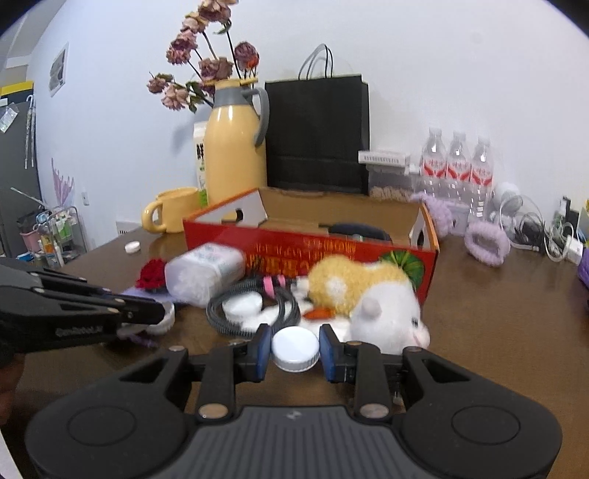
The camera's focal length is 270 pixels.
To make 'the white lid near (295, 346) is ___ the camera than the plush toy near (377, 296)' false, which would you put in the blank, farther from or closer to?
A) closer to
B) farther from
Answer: B)
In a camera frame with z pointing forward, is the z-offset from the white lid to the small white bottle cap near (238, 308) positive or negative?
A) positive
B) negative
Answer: A)
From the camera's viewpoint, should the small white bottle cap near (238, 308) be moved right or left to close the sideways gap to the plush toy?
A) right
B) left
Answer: A)
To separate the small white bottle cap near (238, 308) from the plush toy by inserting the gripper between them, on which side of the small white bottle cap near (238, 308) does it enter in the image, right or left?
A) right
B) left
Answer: A)
